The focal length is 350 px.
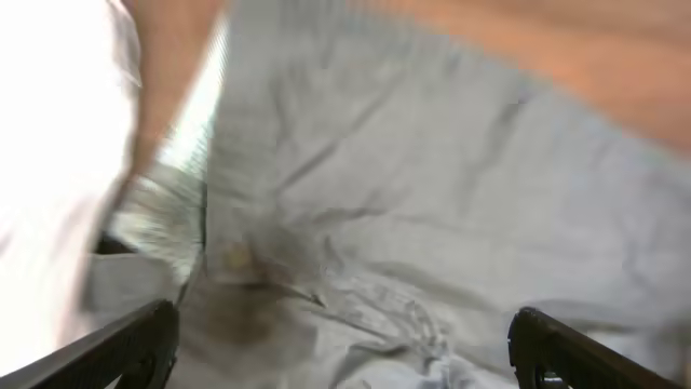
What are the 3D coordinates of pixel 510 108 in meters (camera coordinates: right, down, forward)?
(0.161, -0.086, 0.344)

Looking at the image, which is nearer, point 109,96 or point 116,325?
point 116,325

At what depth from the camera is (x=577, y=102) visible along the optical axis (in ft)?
1.177

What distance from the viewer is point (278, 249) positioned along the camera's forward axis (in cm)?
30.1

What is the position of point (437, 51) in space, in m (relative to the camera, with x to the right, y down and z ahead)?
(0.086, -0.136, 0.331)

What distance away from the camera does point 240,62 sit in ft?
0.975

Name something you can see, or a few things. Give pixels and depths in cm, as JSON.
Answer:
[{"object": "wrinkled grey cloth", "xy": [433, 185], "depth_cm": 32.8}]

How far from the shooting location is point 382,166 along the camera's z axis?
0.319 metres

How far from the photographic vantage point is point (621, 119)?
14.52 inches

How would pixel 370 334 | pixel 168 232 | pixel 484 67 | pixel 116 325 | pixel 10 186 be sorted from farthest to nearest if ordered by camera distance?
pixel 484 67 → pixel 370 334 → pixel 168 232 → pixel 10 186 → pixel 116 325

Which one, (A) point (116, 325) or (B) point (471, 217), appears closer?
(A) point (116, 325)

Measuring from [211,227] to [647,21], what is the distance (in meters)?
0.463

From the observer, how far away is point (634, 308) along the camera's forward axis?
1.210 ft

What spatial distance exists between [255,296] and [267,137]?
0.444ft

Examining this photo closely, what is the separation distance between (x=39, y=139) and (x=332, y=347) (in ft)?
0.859

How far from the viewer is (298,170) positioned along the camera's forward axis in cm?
30.5

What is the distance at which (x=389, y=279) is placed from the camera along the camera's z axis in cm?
31.9

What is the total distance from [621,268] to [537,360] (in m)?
0.376
